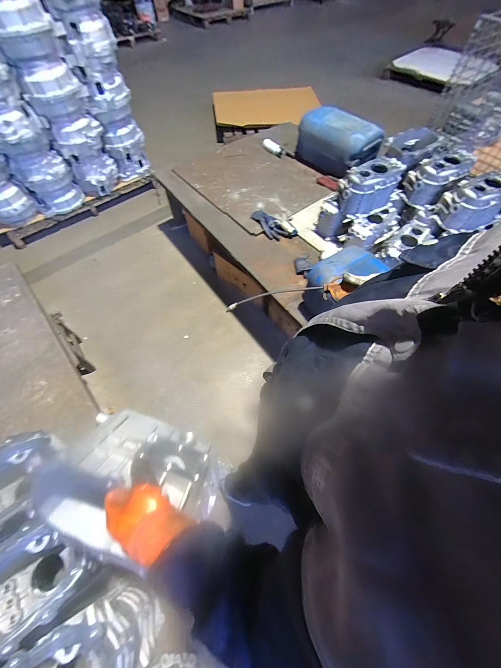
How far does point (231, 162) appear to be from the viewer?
1567mm

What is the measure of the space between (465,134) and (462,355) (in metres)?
2.338

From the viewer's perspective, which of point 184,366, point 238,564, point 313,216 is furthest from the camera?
point 184,366

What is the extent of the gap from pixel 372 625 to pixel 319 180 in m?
1.693

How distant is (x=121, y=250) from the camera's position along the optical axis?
180.1cm

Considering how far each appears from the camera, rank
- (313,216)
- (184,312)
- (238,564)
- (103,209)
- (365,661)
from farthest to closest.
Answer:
1. (103,209)
2. (184,312)
3. (313,216)
4. (238,564)
5. (365,661)

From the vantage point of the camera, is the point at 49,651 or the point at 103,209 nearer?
the point at 49,651

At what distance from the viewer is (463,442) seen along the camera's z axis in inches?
4.01

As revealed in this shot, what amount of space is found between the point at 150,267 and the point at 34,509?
159.9cm

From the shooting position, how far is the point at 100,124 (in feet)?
5.464

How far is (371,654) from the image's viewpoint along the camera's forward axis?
3.68 inches

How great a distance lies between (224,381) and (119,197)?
5.728ft

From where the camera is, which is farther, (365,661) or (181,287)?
(181,287)

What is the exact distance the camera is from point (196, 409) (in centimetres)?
132.1

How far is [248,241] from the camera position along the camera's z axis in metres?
1.284

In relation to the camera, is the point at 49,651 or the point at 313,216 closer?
the point at 49,651

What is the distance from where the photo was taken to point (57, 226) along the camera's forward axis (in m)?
1.888

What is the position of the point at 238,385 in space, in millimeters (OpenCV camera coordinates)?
(-67, 284, 1409)

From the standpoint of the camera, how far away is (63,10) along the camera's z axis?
121.7 cm

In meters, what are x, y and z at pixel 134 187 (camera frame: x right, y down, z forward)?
(-0.938, -1.180, 2.049)

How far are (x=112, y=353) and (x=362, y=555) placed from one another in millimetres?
1621

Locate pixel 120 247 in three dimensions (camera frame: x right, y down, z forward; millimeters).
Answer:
(-928, -620, 1816)

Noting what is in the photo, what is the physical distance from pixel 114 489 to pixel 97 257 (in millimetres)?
1817
